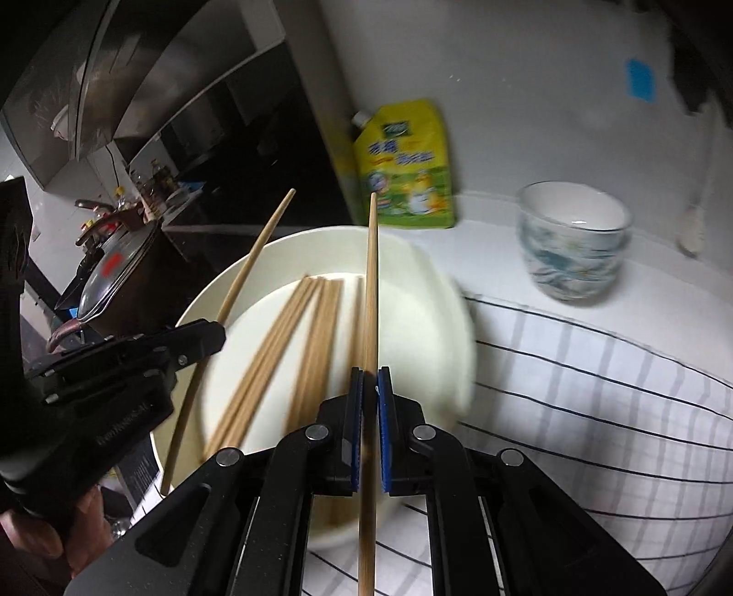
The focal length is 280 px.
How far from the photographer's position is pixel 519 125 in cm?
23.2

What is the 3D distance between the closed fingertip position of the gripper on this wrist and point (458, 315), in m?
0.09

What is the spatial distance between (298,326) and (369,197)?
0.712ft

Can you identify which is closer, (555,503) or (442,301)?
(555,503)

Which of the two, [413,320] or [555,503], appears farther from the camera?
[413,320]

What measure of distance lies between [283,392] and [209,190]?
0.48 meters

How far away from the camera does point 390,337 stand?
0.819 feet

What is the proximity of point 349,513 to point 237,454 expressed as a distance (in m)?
0.14

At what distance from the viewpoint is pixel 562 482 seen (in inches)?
5.89

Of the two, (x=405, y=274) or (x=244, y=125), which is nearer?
(x=405, y=274)

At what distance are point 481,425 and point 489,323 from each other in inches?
3.74

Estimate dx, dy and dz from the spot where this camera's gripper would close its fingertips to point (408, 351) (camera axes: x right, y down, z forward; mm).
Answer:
(33, -4, 107)

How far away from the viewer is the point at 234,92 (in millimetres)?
261

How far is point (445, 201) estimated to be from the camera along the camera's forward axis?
13.35 inches

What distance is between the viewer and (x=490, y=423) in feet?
0.65

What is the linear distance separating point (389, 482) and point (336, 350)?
18.9 centimetres

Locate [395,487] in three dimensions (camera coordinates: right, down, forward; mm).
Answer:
(8, 49, 68)

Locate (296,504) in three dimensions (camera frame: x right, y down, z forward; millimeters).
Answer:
(-16, 44, 52)

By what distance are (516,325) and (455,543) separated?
0.23m

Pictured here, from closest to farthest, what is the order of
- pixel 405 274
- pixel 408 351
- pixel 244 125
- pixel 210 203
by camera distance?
pixel 408 351
pixel 405 274
pixel 244 125
pixel 210 203

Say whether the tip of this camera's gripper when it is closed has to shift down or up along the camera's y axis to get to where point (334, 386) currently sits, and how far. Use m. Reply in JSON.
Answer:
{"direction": "down", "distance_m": 0.026}

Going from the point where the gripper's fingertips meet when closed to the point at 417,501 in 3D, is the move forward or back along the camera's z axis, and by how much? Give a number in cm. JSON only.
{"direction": "forward", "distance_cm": 4.8}

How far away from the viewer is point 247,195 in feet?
1.44

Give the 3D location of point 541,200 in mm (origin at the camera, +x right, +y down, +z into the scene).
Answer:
(180, -117, 235)

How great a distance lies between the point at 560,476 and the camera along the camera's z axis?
0.15m

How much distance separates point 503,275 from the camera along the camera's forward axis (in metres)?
0.29

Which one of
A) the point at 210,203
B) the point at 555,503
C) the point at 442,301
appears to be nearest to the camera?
the point at 555,503
